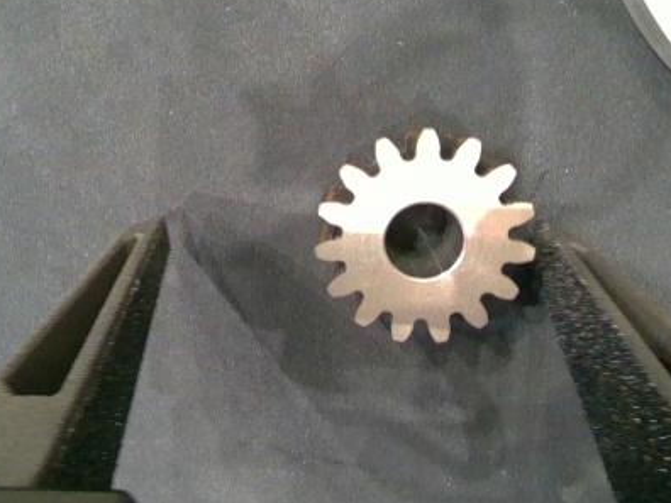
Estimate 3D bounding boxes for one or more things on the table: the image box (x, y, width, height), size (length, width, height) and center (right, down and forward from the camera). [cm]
metal gear: [315, 129, 220, 213]; [3.9, 3.8, 2.8]; [1.7, -0.5, 11.7] cm

